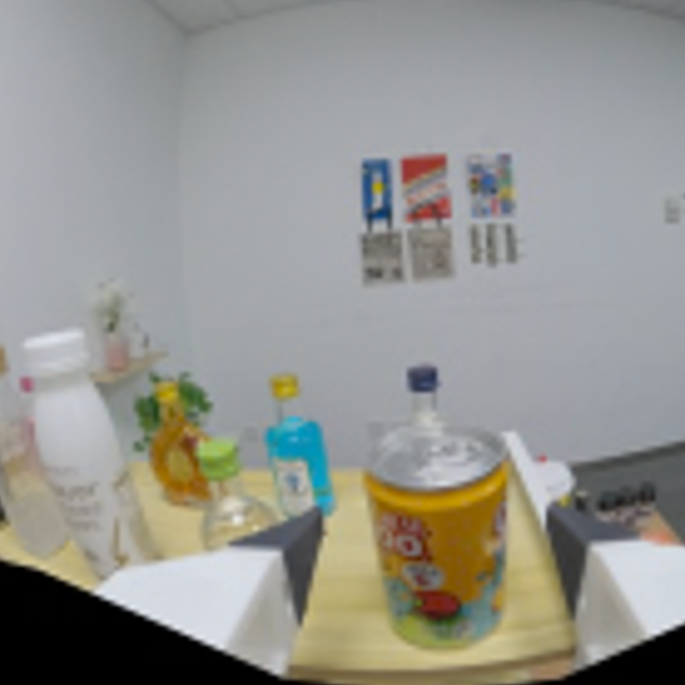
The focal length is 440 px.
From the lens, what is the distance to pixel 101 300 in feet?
4.576

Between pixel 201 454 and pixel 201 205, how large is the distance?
6.832 feet

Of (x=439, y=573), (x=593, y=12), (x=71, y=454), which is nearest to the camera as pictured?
(x=439, y=573)

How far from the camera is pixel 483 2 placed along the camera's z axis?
61.93 inches

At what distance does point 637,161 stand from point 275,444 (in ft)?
7.191

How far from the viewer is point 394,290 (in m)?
1.945

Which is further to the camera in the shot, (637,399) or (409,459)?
(637,399)

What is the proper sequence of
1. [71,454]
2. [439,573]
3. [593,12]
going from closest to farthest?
1. [439,573]
2. [71,454]
3. [593,12]

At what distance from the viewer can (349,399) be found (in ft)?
6.854

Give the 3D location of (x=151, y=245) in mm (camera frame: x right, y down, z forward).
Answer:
(-892, -416, 1820)

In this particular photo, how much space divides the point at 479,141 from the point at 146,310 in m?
1.671

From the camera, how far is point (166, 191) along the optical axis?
1.918 m

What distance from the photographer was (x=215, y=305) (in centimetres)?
210.2

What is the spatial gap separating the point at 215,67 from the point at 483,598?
2.411 metres

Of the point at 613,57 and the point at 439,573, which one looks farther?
the point at 613,57

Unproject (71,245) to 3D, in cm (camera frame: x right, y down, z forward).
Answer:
(-98.7, -30.9, 129.4)

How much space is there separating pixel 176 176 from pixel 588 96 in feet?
6.865

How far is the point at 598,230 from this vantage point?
1729 mm

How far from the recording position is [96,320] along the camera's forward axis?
1450 millimetres

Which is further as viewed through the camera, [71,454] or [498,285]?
[498,285]

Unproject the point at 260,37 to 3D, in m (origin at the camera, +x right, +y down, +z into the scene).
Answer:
(-0.500, -1.531, 1.797)

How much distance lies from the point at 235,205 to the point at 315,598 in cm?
201.3

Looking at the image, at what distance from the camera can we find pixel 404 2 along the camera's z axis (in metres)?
1.645
